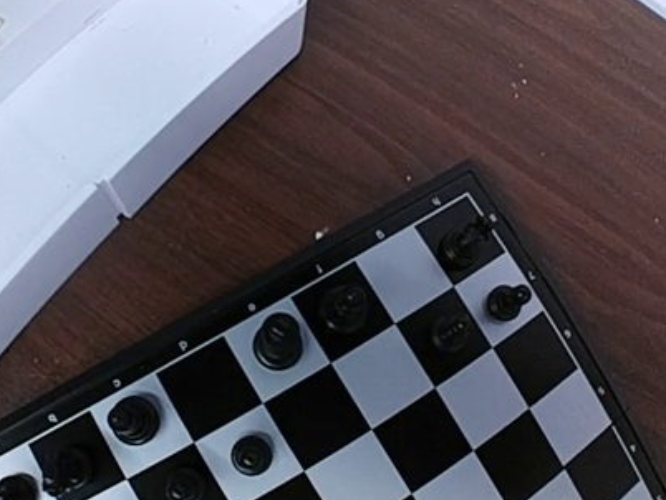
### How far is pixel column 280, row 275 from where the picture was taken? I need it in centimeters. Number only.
23.2

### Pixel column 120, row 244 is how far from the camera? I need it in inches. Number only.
9.6

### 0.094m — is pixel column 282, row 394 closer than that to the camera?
no

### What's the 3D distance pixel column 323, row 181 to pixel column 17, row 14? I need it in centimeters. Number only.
20.9

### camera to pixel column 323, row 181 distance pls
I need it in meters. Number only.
0.266

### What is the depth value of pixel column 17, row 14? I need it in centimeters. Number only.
27.4

